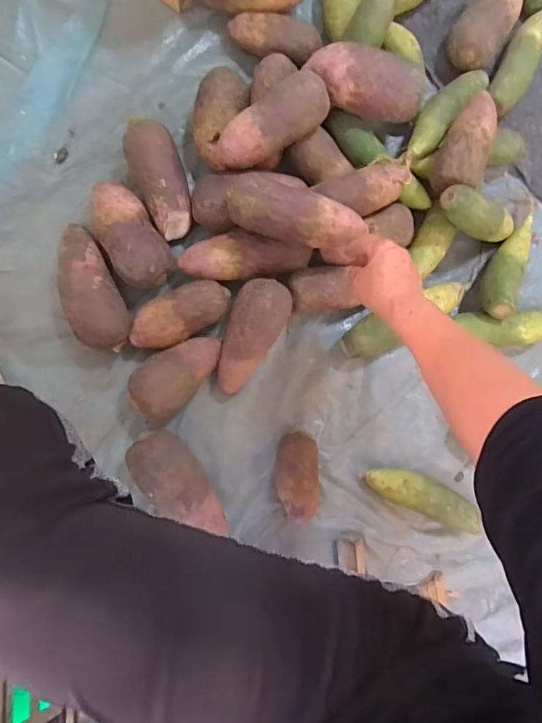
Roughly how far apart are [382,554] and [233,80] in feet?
2.359

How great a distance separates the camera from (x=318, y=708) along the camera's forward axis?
1.029 feet

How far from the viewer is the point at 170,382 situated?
0.588 metres

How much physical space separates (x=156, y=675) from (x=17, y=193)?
2.045 feet

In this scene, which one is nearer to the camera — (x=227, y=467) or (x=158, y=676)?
(x=158, y=676)

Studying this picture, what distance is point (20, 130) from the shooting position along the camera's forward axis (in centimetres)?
64.1

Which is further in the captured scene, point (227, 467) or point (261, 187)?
point (227, 467)

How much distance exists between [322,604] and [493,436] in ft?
0.586

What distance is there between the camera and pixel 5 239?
2.087ft

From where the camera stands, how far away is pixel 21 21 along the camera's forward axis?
0.644 m

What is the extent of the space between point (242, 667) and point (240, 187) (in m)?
0.482

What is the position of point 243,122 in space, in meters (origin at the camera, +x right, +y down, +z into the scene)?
(-0.036, -0.307, 0.576)

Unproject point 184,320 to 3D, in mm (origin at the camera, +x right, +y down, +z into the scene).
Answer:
(-114, -56, 607)

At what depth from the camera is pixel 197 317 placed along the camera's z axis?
0.610m

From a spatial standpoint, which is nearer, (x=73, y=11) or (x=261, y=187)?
(x=261, y=187)

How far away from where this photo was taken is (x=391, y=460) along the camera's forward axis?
69.5 centimetres

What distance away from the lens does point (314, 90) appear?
1.873ft

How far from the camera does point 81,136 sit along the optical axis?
0.654m

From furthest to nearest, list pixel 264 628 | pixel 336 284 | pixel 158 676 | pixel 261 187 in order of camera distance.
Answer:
pixel 336 284
pixel 261 187
pixel 264 628
pixel 158 676

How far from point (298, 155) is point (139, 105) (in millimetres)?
249

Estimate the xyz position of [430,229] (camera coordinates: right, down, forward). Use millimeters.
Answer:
(235, -194, 658)

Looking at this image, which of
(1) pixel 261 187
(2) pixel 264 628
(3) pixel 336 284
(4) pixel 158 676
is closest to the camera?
(4) pixel 158 676

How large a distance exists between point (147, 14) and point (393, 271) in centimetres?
56.7
